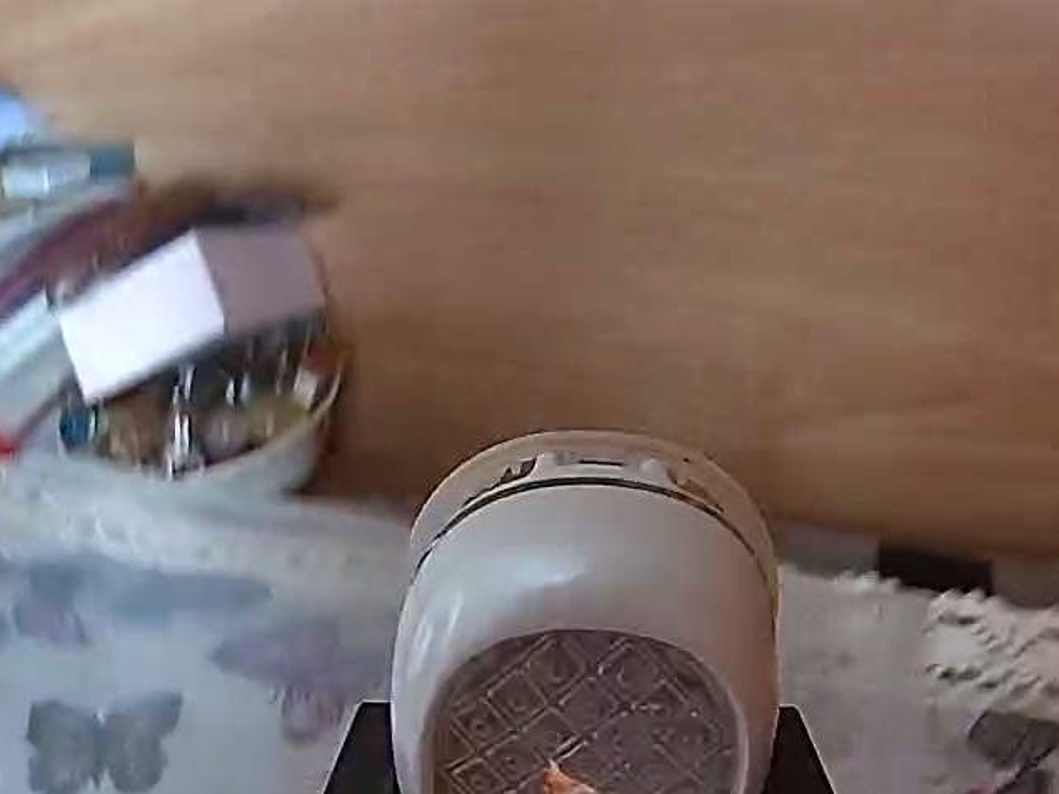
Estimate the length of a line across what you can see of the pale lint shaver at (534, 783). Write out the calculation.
Actual size ~ 3.7 cm
Edges: (399, 783), (761, 783)
Size in pixels = 761 - 399 = 362 px
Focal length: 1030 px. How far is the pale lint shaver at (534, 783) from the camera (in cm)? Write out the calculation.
Depth = focal length * actual size / size in pixels = 1030 * 3.7 / 362 = 10.5 cm
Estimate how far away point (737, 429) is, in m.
0.368
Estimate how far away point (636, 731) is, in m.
0.101
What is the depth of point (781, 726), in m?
0.115
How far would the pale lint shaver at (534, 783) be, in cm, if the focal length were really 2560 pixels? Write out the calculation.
Depth = focal length * actual size / size in pixels = 2560 * 3.7 / 362 = 26.2 cm
